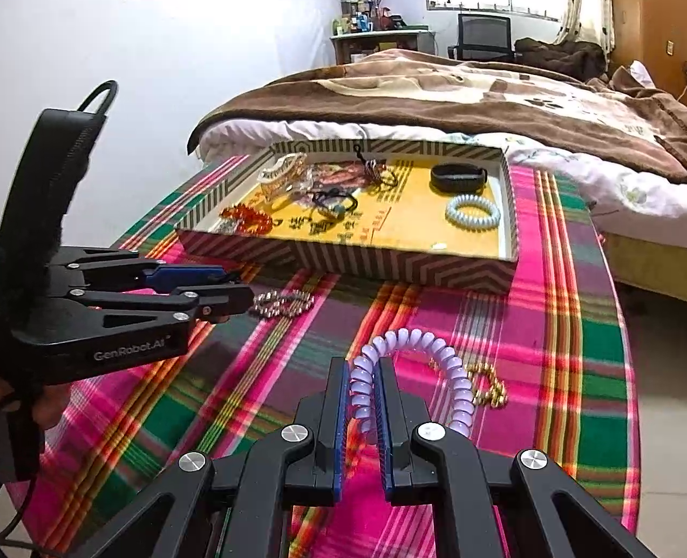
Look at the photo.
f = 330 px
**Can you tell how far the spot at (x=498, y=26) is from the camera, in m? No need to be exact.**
1.8 m.

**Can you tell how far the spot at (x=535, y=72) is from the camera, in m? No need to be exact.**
1.4 m.

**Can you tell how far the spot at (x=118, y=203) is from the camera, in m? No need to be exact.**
1.2 m.

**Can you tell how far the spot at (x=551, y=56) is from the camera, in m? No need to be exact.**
1.6 m.

